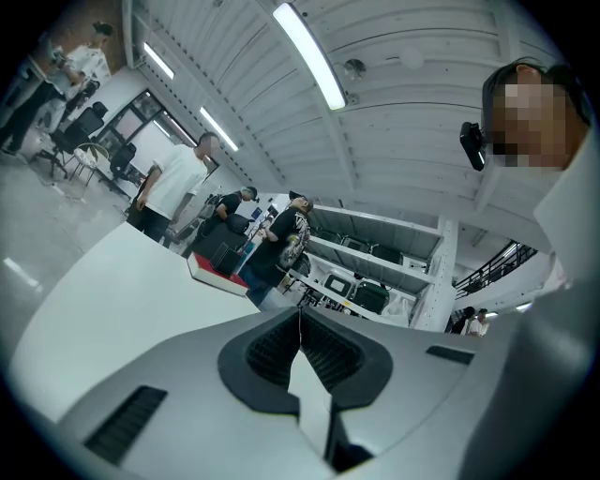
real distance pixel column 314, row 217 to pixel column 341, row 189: 1.39 metres
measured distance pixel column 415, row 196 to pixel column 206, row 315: 3.12 metres
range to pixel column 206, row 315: 0.32 metres
